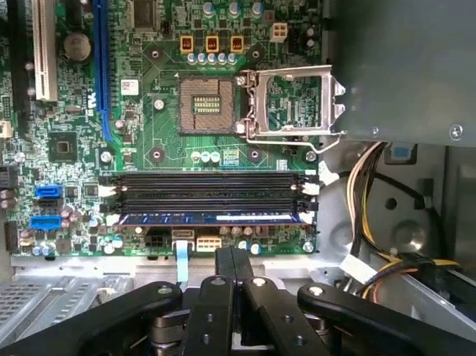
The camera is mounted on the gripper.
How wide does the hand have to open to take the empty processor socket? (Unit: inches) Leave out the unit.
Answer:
1.6
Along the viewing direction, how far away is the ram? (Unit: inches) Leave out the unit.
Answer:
9.5
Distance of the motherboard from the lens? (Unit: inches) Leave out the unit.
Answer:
9.8
